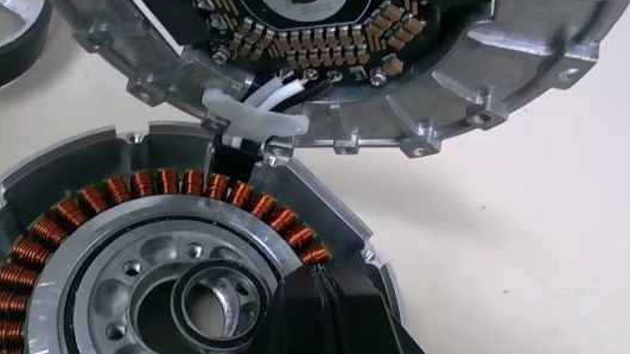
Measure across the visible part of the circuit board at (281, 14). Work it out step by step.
Physical size ≈ 5.3 cm
Edges: (157, 14), (439, 14)
Size in pixels = 439 − 157 = 282 px
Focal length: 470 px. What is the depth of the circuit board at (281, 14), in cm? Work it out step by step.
Distance = focal length × physical size ÷ size in pixels = 470 × 5.3 ÷ 282 = 8.8 cm
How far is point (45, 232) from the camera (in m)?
0.105
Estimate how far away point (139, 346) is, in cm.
9.6
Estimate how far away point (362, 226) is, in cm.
11.7
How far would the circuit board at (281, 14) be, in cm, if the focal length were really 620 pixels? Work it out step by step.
Distance = focal length × physical size ÷ size in pixels = 620 × 5.3 ÷ 282 = 11.7 cm
